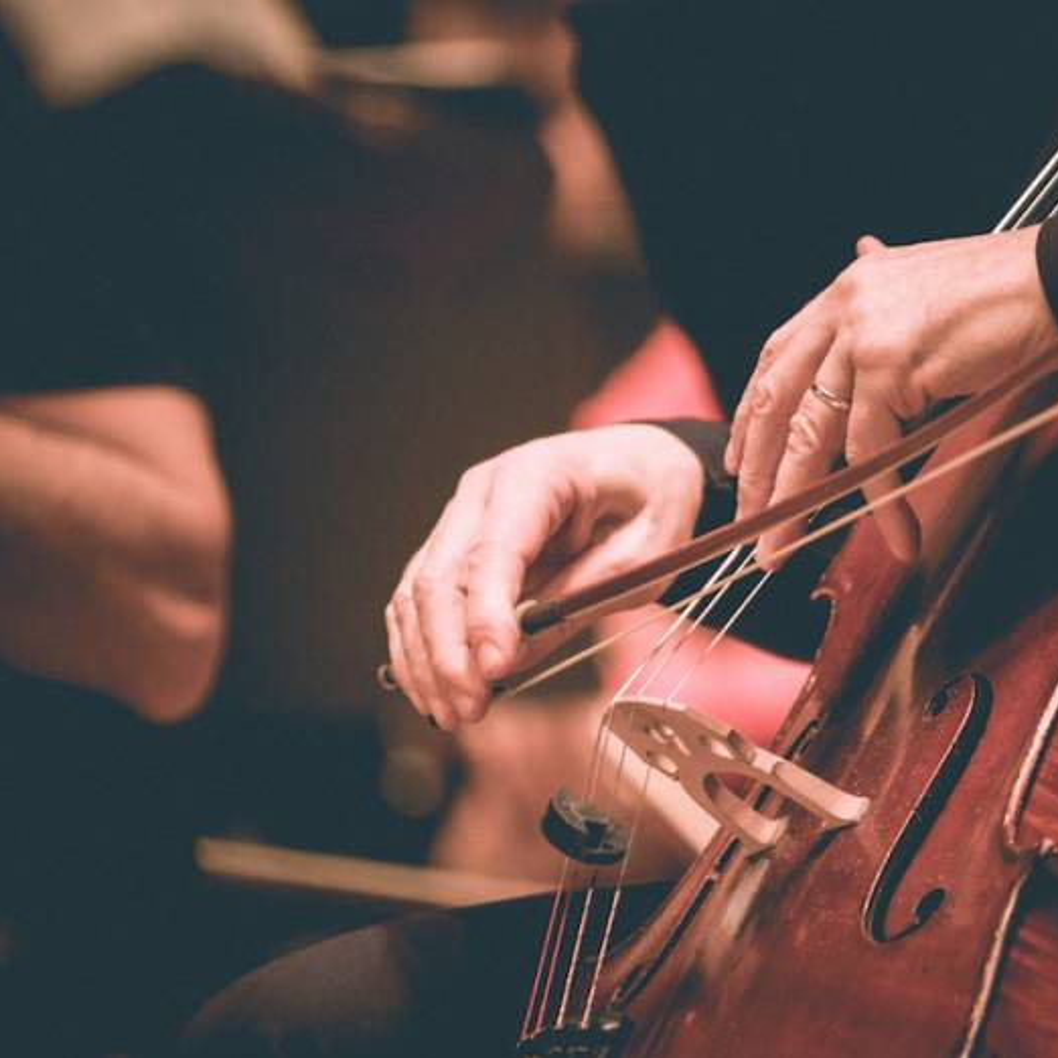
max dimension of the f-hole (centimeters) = 13.0
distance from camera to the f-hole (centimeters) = 53.1
